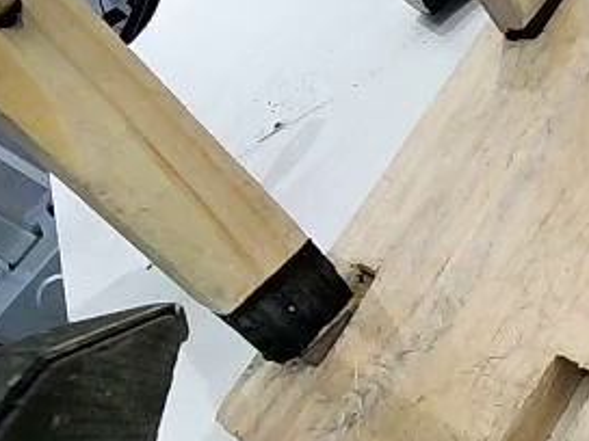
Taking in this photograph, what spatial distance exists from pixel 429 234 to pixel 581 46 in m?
0.078

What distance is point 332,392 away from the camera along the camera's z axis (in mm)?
198

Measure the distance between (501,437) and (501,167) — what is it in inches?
3.52

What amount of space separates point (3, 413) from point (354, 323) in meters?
0.150

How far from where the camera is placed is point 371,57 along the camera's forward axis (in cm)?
36.1

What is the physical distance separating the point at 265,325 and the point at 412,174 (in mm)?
75

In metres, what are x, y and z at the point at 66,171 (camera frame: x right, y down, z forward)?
(-0.061, -0.013, 0.199)

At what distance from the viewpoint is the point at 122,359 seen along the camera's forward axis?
88 mm

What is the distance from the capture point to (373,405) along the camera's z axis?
18.2 cm

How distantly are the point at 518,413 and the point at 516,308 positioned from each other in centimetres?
3.0

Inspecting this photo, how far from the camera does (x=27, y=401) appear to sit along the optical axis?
7.0 centimetres

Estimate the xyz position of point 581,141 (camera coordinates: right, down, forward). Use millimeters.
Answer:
(82, -24, 181)

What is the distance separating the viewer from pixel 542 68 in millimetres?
214

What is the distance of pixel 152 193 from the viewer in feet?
0.662

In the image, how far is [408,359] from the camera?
18.2 centimetres

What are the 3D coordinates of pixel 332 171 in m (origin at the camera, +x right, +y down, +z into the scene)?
(0.019, -0.023, 0.322)

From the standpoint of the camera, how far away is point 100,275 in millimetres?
437
